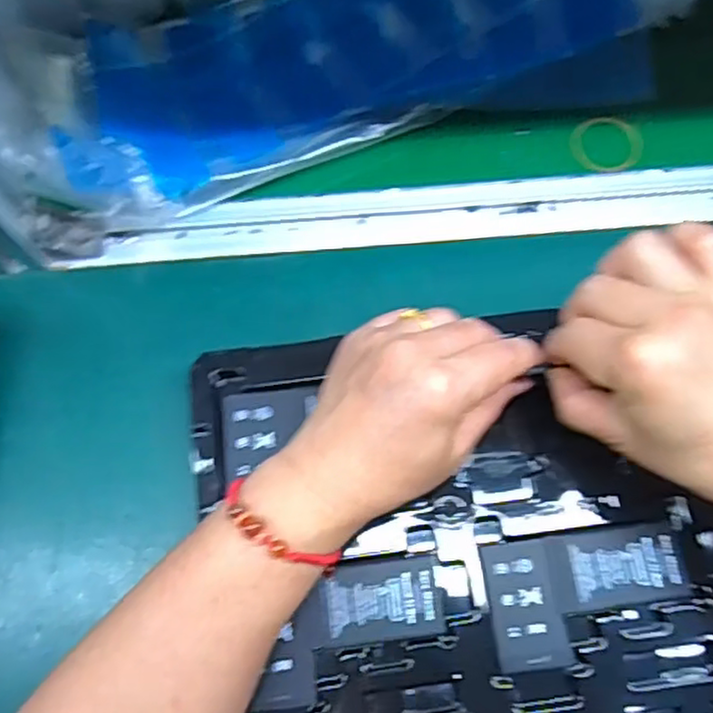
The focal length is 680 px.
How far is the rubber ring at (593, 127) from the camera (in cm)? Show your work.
Opposite edges: (568, 144), (643, 144)
True size ≈ 5.3 cm
Apparent size = 643 - 568 = 75 px
Depth = focal length × true size / apparent size = 680 × 5.3 / 75 = 48.1 cm
